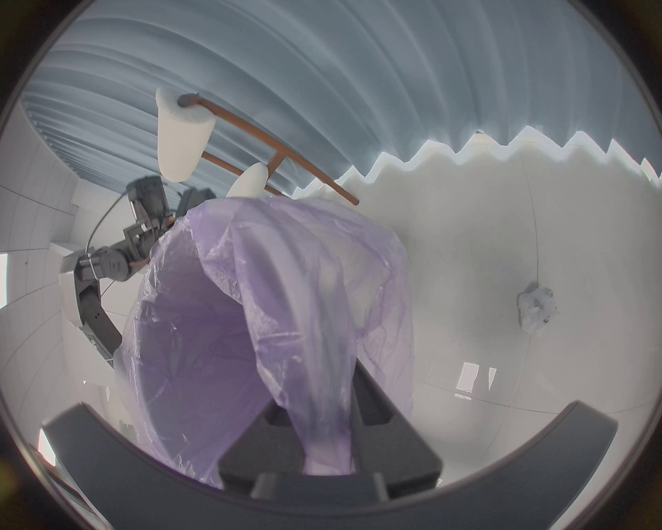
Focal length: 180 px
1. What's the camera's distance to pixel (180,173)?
Estimated at 0.517 meters.
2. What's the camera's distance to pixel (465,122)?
Estimated at 0.380 meters.
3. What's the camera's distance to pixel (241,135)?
Estimated at 0.663 meters.
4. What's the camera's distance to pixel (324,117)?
Estimated at 0.514 meters.
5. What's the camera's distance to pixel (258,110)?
Estimated at 0.505 meters.
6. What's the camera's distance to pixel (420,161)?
Estimated at 0.596 meters.
